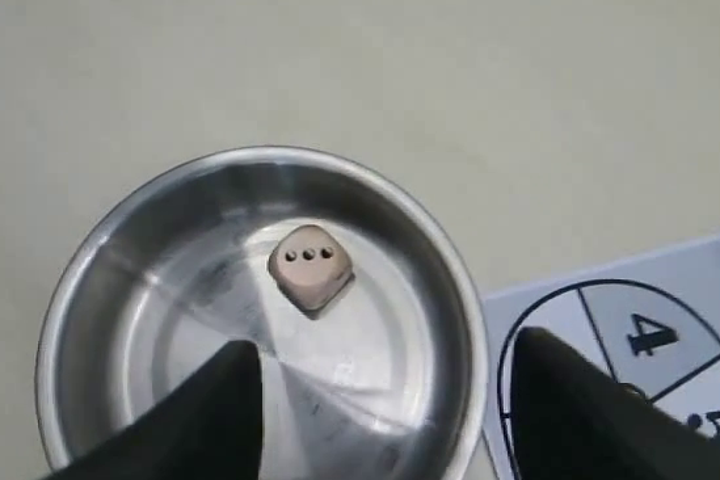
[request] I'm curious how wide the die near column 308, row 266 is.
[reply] 1.4 inches
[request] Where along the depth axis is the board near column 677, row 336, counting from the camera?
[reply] 12.0 inches
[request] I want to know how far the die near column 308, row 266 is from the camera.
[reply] 11.4 inches
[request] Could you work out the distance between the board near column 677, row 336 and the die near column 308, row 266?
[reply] 6.9 inches
